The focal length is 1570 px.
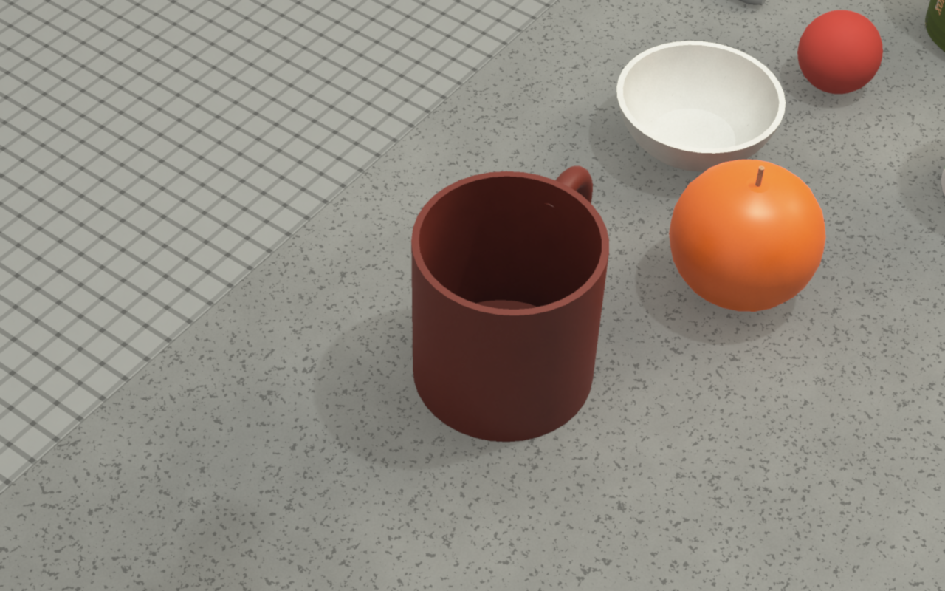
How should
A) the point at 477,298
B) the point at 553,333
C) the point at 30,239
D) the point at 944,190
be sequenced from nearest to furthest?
the point at 553,333
the point at 477,298
the point at 944,190
the point at 30,239

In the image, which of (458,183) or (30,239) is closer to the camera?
(458,183)

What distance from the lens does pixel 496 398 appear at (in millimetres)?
643

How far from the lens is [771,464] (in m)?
0.66

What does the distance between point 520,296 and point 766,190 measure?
119mm

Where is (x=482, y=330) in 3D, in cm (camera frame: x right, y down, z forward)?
(0.4, 1.4, 61.2)

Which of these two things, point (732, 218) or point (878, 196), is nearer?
point (732, 218)

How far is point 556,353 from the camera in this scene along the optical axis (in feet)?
2.06

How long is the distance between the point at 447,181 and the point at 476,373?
0.16 metres

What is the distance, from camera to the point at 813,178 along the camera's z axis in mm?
775

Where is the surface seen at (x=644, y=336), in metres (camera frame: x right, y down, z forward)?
(0.078, 0.018, 0.705)

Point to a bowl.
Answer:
(699, 103)

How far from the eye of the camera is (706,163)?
748 millimetres

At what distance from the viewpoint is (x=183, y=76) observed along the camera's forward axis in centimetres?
185.5

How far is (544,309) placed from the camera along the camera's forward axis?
1.987 ft

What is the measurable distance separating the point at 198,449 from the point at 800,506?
0.825 feet

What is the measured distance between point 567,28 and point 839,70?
14.9 centimetres

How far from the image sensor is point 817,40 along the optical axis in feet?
2.60
